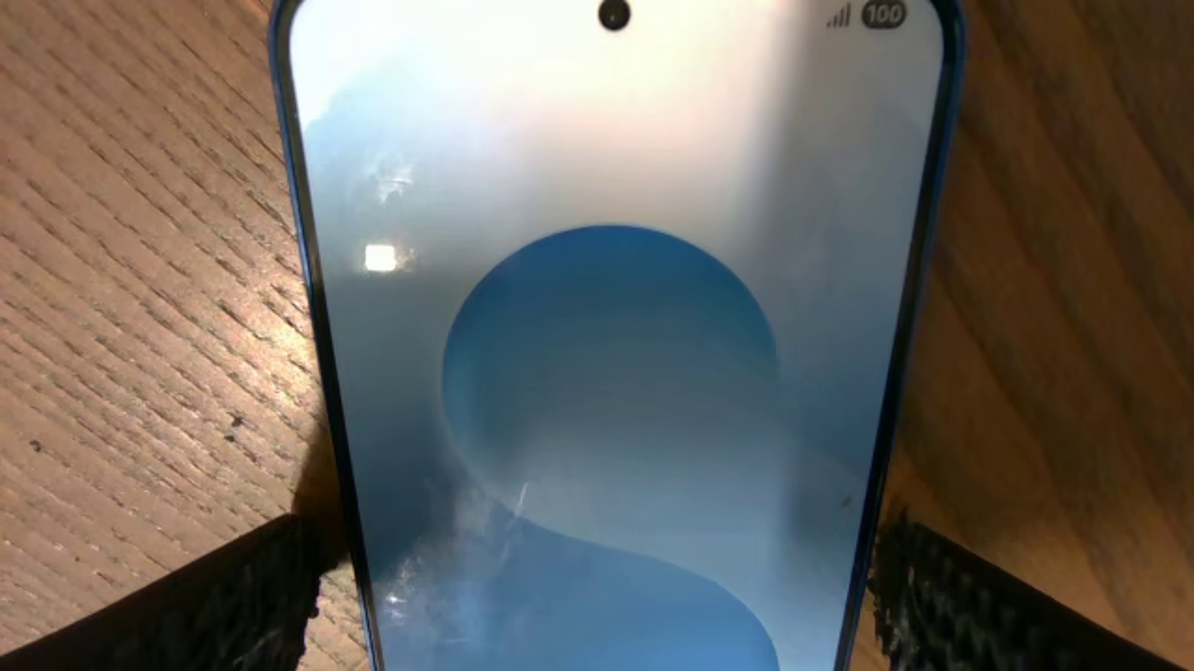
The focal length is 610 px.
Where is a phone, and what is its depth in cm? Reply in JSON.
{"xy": [616, 183], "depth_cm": 6.8}
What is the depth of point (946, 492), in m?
0.095
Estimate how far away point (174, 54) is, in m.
0.072
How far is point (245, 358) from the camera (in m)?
0.085
